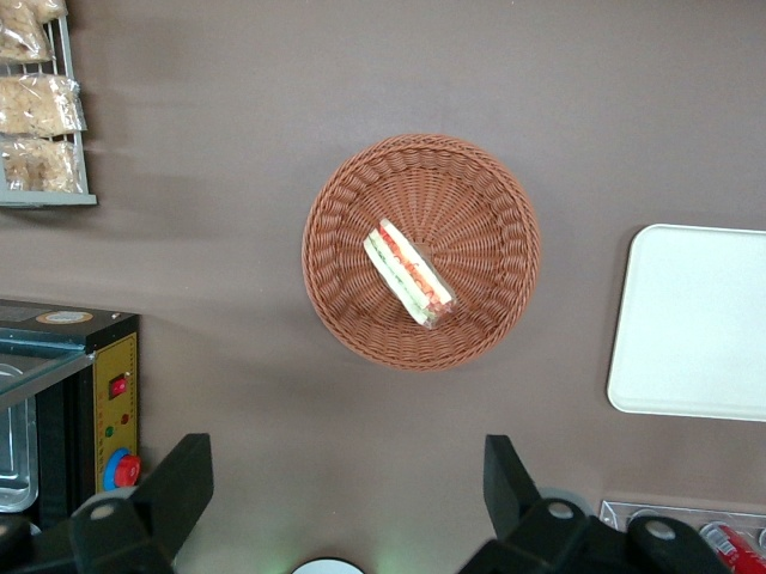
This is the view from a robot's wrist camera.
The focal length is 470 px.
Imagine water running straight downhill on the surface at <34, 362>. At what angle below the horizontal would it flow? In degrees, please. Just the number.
89

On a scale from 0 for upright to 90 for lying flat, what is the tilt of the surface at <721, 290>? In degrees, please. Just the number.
90

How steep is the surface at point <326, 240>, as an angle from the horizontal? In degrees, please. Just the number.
51

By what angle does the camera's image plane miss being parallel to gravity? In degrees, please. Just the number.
80

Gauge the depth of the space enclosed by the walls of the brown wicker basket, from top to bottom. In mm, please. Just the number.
44

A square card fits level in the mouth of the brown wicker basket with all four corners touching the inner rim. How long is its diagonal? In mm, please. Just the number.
274

